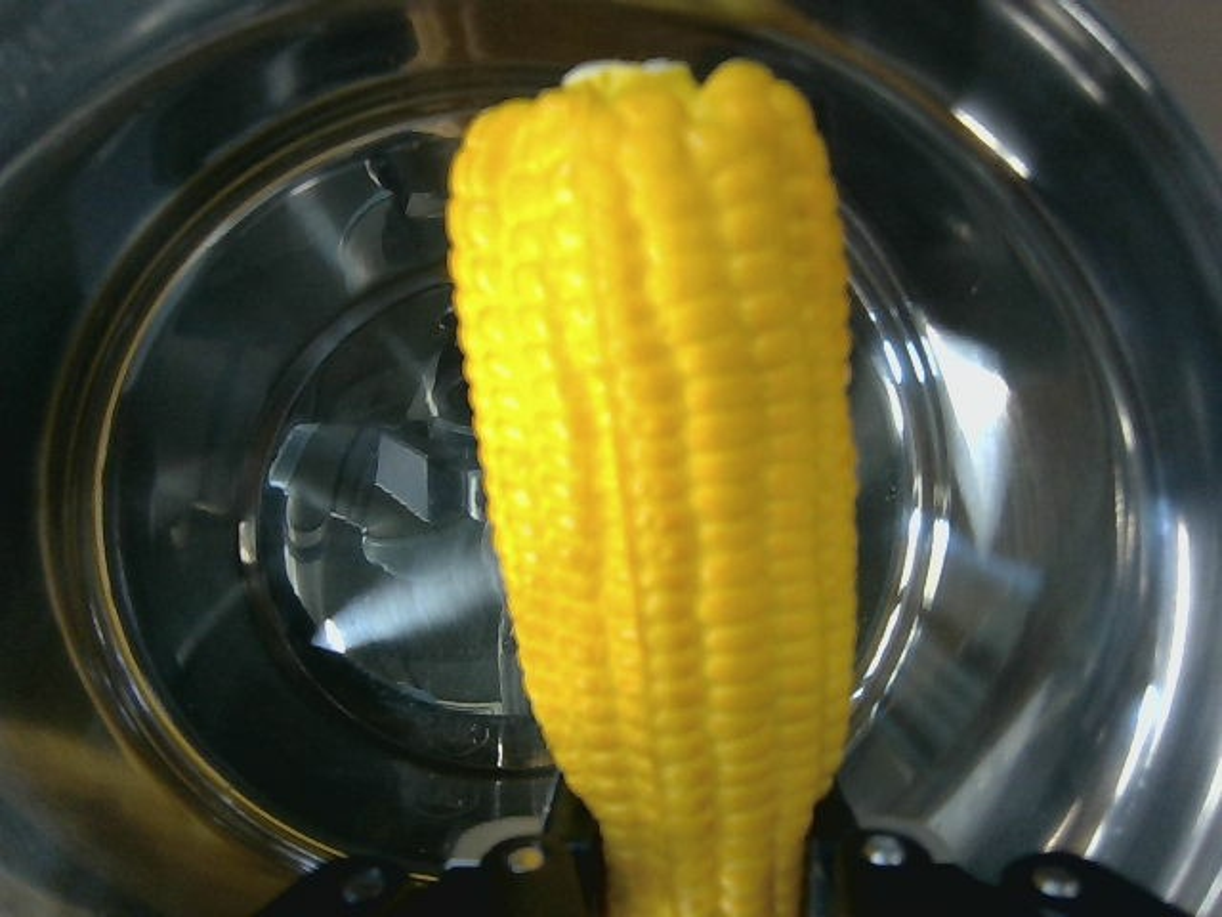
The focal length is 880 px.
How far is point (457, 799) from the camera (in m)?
0.234
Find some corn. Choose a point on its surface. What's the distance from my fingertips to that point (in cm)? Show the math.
Where the fingertips would meet: pixel (684, 778), depth: about 16.0 cm
Corn: pixel (652, 276), depth: about 9.6 cm
Ahead = object depth - fingertip depth = 9.6 - 16.0 = -6.4 cm
Right of the fingertips: about -0.8 cm
Down from the fingertips: about -7.8 cm
Total distance = sqrt(ahead^2 + right^2 + down^2) = sqrt((-6.4)^2 + (-0.8)^2 + (-7.8)^2) = 10.1 cm
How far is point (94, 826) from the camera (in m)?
0.181
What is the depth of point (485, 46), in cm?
14.9
